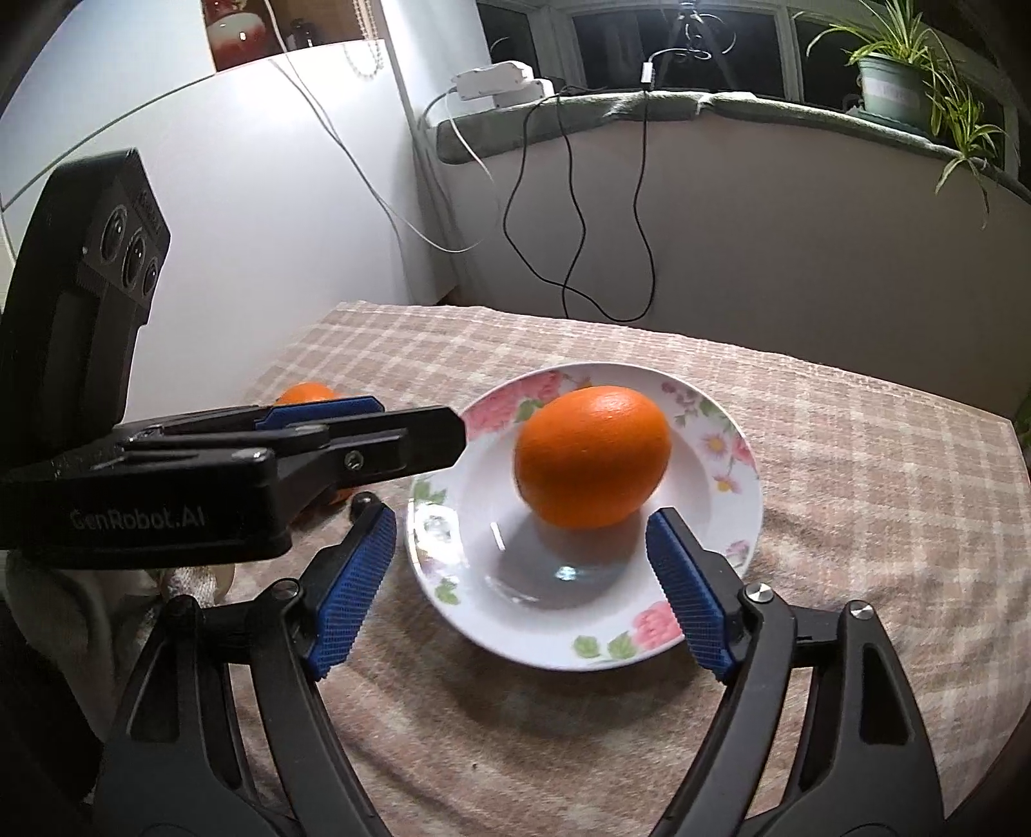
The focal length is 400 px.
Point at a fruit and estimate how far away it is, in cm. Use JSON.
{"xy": [592, 454], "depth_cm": 16.0}
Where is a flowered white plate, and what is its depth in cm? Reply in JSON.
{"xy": [546, 597], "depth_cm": 17.2}
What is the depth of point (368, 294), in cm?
57.9
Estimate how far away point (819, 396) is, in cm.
22.5
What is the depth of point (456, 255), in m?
0.699
